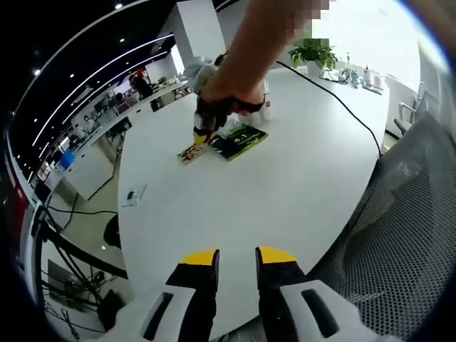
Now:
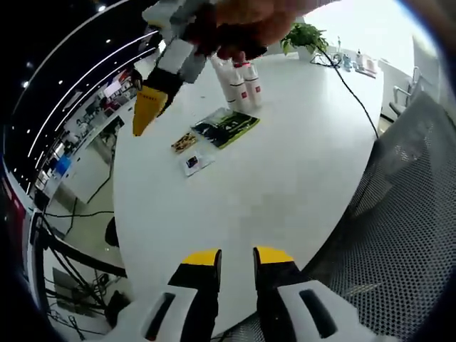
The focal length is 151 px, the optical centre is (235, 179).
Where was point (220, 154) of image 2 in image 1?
[228, 165]
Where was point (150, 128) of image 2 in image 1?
[158, 133]
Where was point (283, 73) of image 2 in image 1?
[292, 87]
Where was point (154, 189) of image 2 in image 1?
[161, 194]
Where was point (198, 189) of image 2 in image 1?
[205, 197]
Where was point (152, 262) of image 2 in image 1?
[153, 264]
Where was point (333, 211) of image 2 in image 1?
[334, 225]
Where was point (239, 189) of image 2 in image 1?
[245, 199]
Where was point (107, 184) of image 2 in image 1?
[110, 184]
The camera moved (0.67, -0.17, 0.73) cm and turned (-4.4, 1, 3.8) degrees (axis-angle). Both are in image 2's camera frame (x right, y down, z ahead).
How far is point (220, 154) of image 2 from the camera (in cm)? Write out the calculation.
In image 1: (228, 165)
Lens distortion: small
With the camera's turn undone = (228, 165) rotated by (4.4, -1, -3.8) degrees = (224, 154)
Shift in x = 224 - 220 = 4 px, too small to triangulate
Depth by eye ≈ 28.4 cm
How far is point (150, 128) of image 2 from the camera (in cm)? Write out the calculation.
In image 1: (158, 133)
Lens distortion: too large to triangulate
Depth by eye ≈ 50.2 cm
